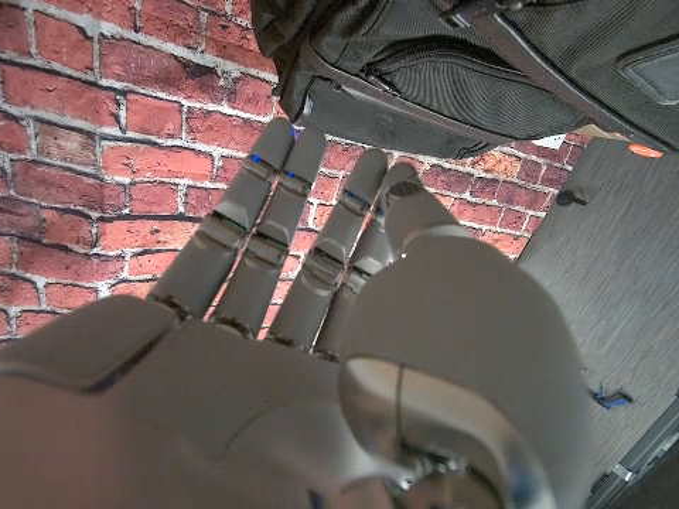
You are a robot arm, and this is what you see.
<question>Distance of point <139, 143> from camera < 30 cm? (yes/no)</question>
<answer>No.</answer>
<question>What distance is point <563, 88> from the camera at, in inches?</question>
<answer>Around 7.5 in.</answer>
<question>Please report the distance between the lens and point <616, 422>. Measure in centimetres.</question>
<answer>Around 166.8 cm.</answer>
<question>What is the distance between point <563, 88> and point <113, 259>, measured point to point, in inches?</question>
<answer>Around 28.0 in.</answer>
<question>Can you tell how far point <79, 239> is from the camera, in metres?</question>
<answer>Around 0.558 m.</answer>
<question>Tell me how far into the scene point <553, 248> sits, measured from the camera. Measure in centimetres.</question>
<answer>Around 205.5 cm.</answer>
